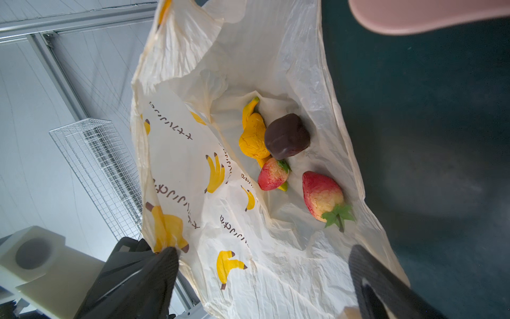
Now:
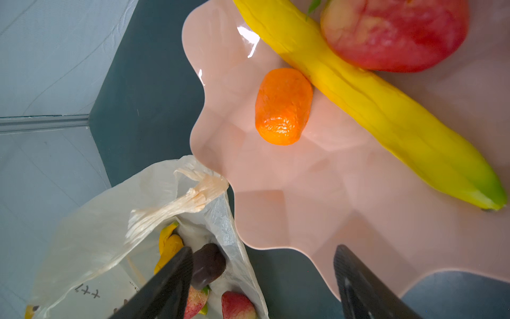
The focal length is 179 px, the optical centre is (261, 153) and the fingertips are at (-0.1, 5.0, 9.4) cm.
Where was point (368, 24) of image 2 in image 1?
out of view
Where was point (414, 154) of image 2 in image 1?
out of view
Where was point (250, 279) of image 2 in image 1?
[344, 156]
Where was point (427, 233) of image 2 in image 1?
out of view
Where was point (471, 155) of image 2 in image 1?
out of view
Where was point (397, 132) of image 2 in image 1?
out of view
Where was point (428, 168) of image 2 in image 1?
out of view
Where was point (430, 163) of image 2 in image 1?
out of view
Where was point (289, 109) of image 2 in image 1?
out of view
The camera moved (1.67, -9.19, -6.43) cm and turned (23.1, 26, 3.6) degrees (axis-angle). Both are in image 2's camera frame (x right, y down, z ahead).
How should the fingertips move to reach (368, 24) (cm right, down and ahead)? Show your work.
In image 1: out of view, so can't triangulate
Depth ≈ 10.0 cm
Right of the camera ≈ 6.0 cm
Down from the camera ≈ -6.8 cm
Offset = (right, down, depth) - fingertips = (6.0, -6.8, 10.0) - (-0.1, 5.0, 9.4) = (6.1, -11.8, 0.6) cm
Is that point where the fingertips would close? no
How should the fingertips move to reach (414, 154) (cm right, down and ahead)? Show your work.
In image 1: out of view, so can't triangulate
Depth ≈ 10.6 cm
Right of the camera = (x - centre x) * depth / focal length = (414 - 261) * 10.6 / 179 = 9.1 cm
Down from the camera = (y - centre y) * depth / focal length = (154 - 153) * 10.6 / 179 = 0.1 cm
Offset = (right, down, depth) - fingertips = (9.1, 0.1, 10.6) - (-0.1, 5.0, 9.4) = (9.2, -4.9, 1.2) cm
Is that point where the fingertips would close? no
